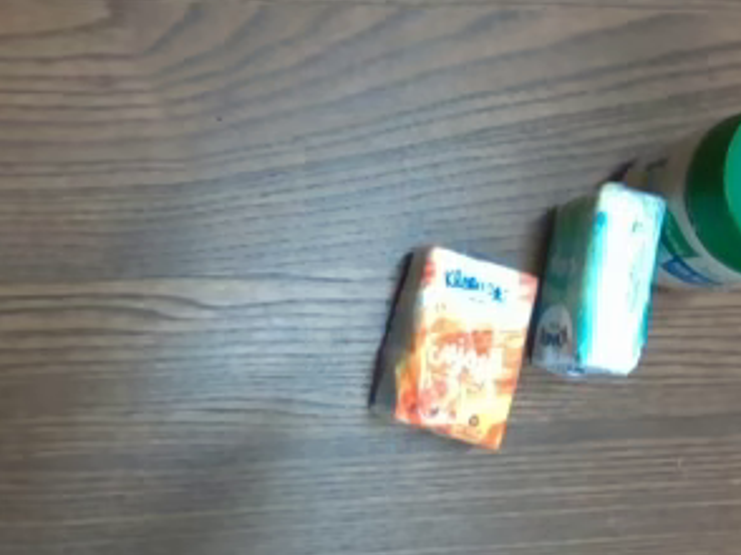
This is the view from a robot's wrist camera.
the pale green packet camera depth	32.3 centimetres
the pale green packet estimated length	7.6 centimetres
